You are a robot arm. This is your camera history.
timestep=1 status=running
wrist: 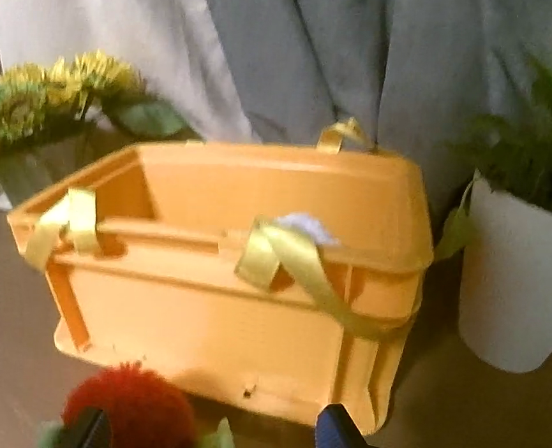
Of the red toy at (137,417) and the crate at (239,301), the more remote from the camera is the crate.
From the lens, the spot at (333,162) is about 34 cm away.
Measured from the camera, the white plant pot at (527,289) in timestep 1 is 25 cm away.
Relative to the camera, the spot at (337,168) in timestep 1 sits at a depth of 34 cm.
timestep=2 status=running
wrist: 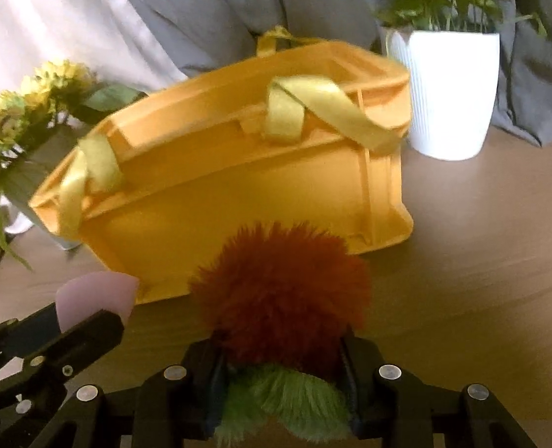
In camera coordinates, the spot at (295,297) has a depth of 9 cm.
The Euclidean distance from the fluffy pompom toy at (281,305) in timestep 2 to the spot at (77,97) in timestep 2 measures 45 cm.
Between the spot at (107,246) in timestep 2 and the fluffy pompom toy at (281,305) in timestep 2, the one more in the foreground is the fluffy pompom toy at (281,305) in timestep 2.
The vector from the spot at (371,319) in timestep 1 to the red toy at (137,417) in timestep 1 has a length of 13 cm.
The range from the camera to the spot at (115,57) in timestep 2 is 36 cm.
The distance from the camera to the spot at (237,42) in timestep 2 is 37 cm.
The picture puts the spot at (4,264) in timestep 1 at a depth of 47 cm.
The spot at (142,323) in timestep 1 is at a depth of 27 cm.
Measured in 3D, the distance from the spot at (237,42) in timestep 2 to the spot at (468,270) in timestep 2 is 40 cm.
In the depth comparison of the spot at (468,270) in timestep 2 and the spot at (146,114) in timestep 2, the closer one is the spot at (468,270) in timestep 2.
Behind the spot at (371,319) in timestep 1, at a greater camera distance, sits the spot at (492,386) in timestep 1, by 10 cm.
